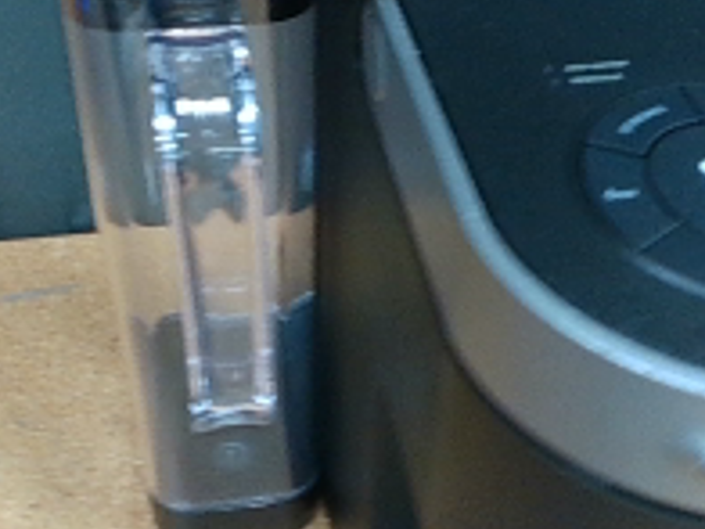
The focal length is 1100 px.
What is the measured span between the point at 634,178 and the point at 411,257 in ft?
0.19

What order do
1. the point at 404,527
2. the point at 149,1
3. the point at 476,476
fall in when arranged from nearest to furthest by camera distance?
the point at 476,476 < the point at 149,1 < the point at 404,527

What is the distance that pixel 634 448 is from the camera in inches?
7.89

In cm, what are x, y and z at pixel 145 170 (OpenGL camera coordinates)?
(-6.3, 2.9, -33.8)

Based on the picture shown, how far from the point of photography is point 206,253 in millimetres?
312

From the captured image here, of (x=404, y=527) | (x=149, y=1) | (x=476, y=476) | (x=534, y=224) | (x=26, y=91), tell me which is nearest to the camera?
(x=534, y=224)

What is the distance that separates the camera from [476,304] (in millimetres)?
215

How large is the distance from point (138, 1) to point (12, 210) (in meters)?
0.36

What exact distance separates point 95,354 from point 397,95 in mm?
360

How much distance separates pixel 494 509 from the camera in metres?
0.24

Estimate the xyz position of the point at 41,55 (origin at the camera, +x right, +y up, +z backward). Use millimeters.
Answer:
(-161, 108, -572)

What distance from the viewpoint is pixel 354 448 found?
1.296ft

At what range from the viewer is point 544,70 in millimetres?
251

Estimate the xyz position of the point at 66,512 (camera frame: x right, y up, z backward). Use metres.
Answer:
(-0.131, -0.114, -0.510)

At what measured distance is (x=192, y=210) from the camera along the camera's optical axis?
11.84 inches

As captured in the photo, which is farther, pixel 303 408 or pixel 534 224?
pixel 303 408

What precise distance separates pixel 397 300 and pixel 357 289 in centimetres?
5.7

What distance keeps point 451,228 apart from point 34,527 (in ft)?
1.15

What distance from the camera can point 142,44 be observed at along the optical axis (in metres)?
0.31

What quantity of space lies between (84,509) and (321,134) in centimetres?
24.5

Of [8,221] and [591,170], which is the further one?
[8,221]

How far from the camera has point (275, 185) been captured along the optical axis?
14.18 inches
